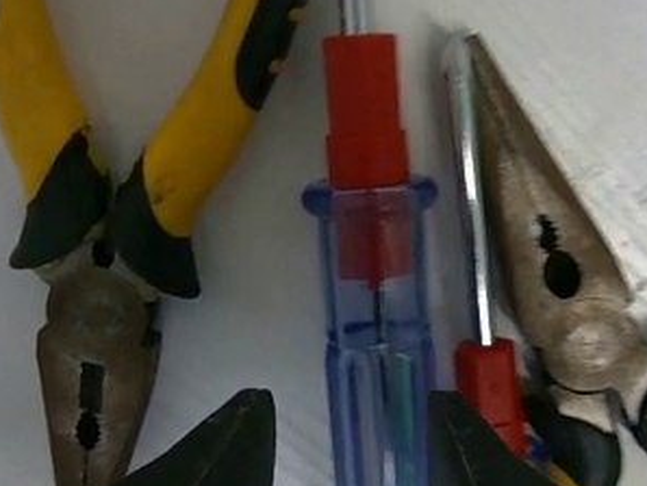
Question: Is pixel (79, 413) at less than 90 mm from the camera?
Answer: No.

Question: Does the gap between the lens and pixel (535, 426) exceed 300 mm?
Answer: No.

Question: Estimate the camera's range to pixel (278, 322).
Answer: Approximately 167 mm.

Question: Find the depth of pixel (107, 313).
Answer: Approximately 156 mm.

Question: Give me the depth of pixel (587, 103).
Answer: Approximately 157 mm.

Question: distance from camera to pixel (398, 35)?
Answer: Approximately 155 mm.

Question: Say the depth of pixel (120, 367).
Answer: Approximately 159 mm.

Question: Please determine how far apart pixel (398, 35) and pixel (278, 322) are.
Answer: Approximately 58 mm.

